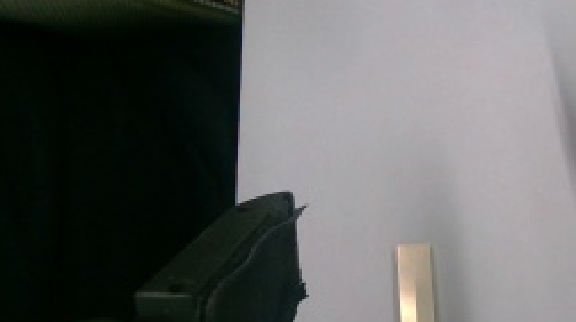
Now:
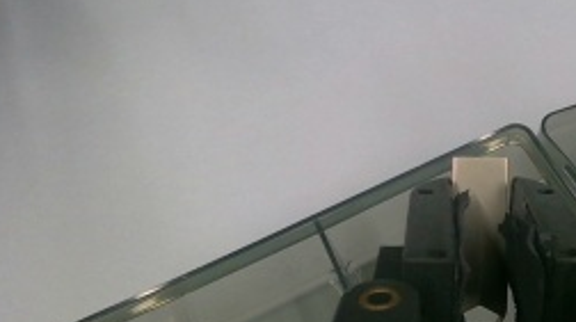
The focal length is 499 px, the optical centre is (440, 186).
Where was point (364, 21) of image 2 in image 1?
out of view
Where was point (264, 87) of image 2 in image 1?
out of view
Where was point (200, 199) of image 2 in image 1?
out of view
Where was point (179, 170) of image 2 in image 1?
out of view
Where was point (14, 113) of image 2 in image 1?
out of view
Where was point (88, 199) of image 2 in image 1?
out of view
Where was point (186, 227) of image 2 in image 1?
out of view
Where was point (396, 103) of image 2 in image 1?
out of view
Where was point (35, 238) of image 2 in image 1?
out of view
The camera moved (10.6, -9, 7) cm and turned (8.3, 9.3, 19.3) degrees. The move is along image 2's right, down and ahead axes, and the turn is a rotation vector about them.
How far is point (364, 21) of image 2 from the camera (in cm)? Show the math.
In image 1: out of view, so can't triangulate
Depth by eye: about 22.3 cm
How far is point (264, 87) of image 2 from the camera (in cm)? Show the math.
In image 1: out of view, so can't triangulate
Depth by eye: about 20.6 cm
